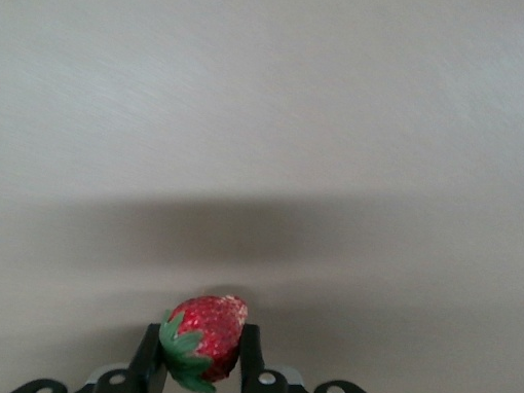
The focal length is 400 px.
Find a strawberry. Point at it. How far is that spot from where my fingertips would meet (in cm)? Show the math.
Where the fingertips would meet: pixel (201, 348), depth ~ 16.4 cm
Strawberry: pixel (200, 331), depth ~ 13.6 cm
Ahead = object depth - fingertip depth = 13.6 - 16.4 = -2.8 cm
Right of the fingertips ~ 0.2 cm
Down from the fingertips ~ -1.7 cm
Total distance = sqrt(ahead**2 + right**2 + down**2) = sqrt((-2.8)**2 + 0.2**2 + (-1.7)**2) = 3.3 cm
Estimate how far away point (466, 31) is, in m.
0.18
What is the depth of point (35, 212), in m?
0.17
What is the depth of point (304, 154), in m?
0.18
